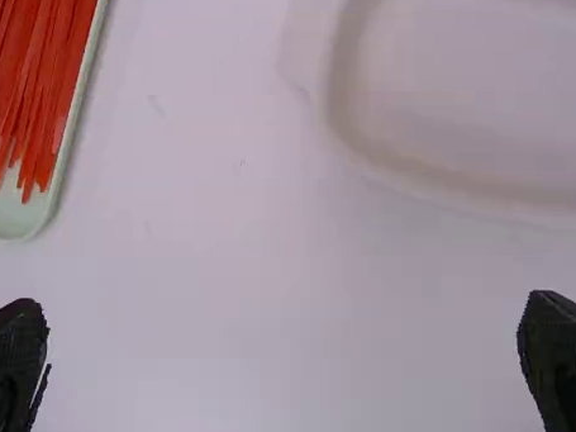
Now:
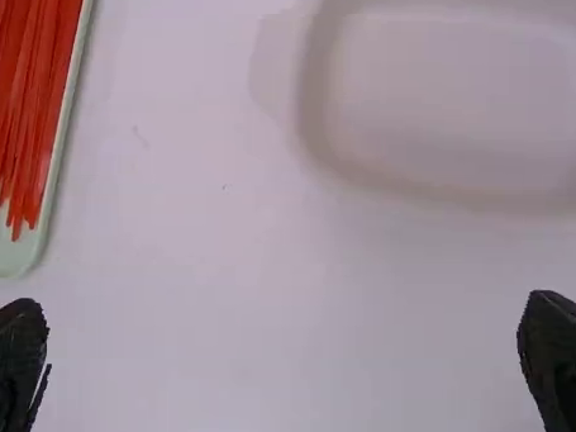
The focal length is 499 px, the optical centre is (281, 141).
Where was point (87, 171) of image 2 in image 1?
[102, 138]
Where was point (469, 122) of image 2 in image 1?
[495, 114]
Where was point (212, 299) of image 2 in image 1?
[221, 275]
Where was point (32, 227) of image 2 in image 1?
[43, 190]
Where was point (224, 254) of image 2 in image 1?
[237, 230]
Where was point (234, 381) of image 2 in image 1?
[239, 357]
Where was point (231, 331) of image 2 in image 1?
[238, 307]
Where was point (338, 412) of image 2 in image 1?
[341, 394]
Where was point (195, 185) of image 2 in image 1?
[212, 159]
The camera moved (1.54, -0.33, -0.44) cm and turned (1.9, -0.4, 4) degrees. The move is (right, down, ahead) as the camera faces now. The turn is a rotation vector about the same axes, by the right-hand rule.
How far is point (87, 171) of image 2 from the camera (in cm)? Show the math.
In image 1: (102, 138)
Lens distortion: small
Without the rotation = (102, 138) rotated by (-1.9, 0.4, -4) degrees = (107, 167)
Shift in x = 107 - 87 = 20 px
Pixels from centre = 107 - 281 = -174 px
Depth = (focal length * move right - pixels from centre * move ahead) / shift = (499 * 1.54 - (-174) * (-0.44)) / 20 = (768.46 - 76.56) / 20 = 691.9 / 20 = 34.6 cm
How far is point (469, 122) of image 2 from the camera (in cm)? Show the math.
In image 1: (495, 114)
Lens distortion: small
Without the rotation = (495, 114) rotated by (-1.9, 0.4, -4) degrees = (497, 116)
Shift in x = 497 - 469 = 28 px
Pixels from centre = 497 - 281 = 216 px
Depth = (focal length * move right - pixels from centre * move ahead) / shift = (499 * 1.54 - 216 * (-0.44)) / 28 = (768.46 - (-95.04)) / 28 = 863.5 / 28 = 30.8 cm
